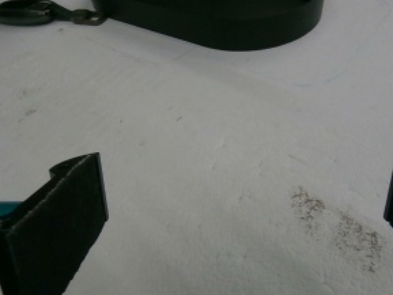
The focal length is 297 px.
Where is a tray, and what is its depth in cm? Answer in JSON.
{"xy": [211, 20], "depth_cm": 25.5}
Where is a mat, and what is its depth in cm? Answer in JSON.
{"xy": [339, 227], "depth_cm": 14.8}
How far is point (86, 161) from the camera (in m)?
0.082
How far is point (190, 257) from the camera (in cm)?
14.6
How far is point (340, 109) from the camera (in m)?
0.204
